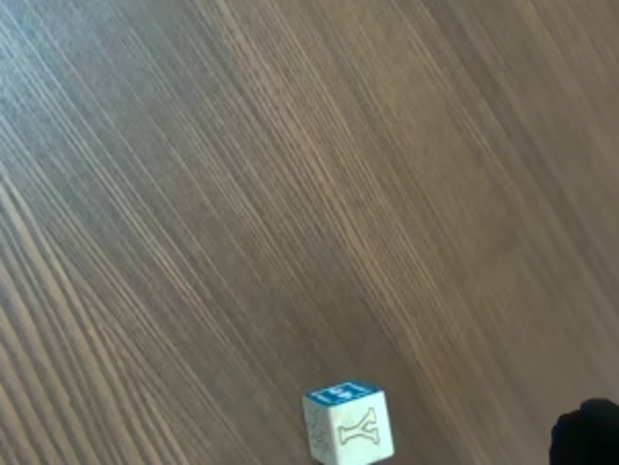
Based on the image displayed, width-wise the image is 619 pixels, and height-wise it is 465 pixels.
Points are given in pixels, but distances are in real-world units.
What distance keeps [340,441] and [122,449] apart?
9.6cm

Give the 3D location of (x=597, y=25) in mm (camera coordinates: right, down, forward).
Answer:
(182, -132, 435)

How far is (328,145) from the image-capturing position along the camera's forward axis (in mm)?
342

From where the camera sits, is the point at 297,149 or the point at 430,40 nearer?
the point at 297,149

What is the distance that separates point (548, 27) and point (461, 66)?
7.4 centimetres

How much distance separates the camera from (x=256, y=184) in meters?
0.324

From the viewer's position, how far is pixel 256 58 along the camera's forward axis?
1.073ft

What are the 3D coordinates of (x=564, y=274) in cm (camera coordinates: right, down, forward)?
(14.9, 2.4, 40.9)

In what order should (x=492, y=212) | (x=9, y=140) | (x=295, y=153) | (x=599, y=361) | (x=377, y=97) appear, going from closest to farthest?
1. (x=9, y=140)
2. (x=295, y=153)
3. (x=377, y=97)
4. (x=492, y=212)
5. (x=599, y=361)

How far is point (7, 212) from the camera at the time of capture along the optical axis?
272 millimetres

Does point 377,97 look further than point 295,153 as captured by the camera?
Yes

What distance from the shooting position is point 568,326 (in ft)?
1.340

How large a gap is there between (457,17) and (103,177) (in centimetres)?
22.3

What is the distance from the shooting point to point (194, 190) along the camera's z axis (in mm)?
309

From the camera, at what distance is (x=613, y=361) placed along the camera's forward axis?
42.3 centimetres

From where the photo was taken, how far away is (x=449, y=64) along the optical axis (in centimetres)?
38.0

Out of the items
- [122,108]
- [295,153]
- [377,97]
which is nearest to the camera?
[122,108]

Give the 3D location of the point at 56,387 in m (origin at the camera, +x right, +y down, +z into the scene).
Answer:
(-0.108, 0.066, 0.278)

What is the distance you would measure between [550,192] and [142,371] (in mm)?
259

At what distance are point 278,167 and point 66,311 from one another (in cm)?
12.1

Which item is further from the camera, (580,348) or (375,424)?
(580,348)

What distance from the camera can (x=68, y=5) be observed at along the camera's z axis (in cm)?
28.7

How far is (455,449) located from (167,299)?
17.7 centimetres
